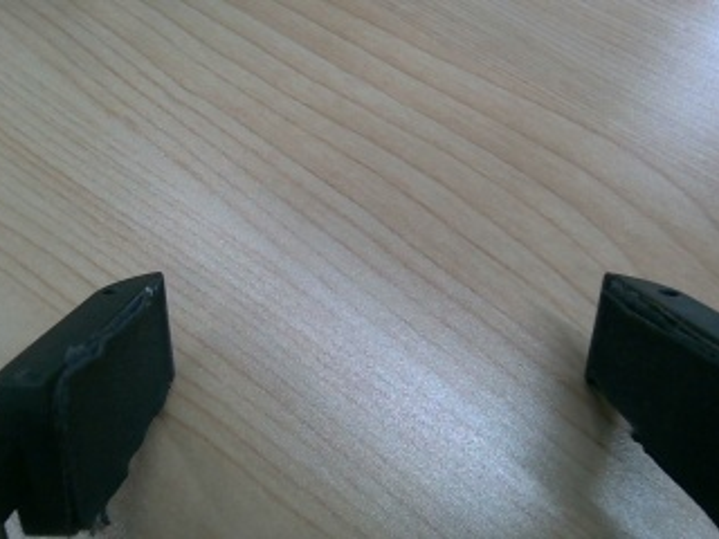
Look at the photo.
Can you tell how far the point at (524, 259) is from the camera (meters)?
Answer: Roughly 0.115 m.
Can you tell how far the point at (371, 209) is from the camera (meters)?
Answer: Roughly 0.120 m.
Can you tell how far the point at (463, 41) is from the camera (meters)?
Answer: Roughly 0.150 m.
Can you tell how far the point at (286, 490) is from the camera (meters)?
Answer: Roughly 0.090 m.
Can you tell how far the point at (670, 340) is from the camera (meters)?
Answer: Roughly 0.069 m.
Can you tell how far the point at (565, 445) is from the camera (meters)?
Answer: Roughly 0.096 m.
